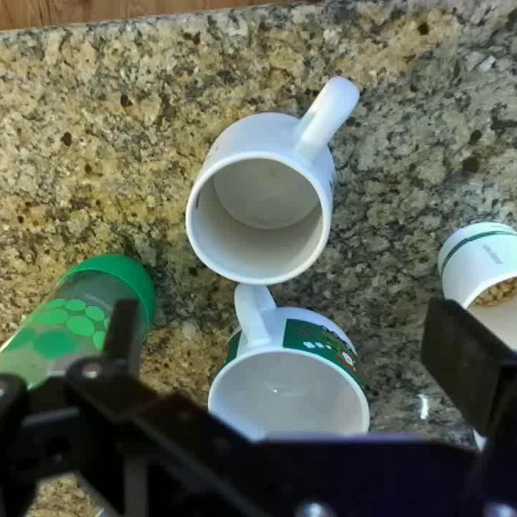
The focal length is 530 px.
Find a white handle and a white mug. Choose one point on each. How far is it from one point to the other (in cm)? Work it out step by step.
White handle: at (332, 106), depth ≈ 30.0 cm
White mug: at (287, 393), depth ≈ 46.7 cm
Offset across the image ≈ 20.7 cm
Depth offset = 46.7 - 30.0 = 16.7 cm
Distance = sqrt(offset across the image^2 + depth offset^2) = sqrt(20.7^2 + 16.7^2) = 26.6 cm
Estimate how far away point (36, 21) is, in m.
1.233
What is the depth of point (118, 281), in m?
0.420
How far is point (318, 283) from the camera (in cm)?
44.0
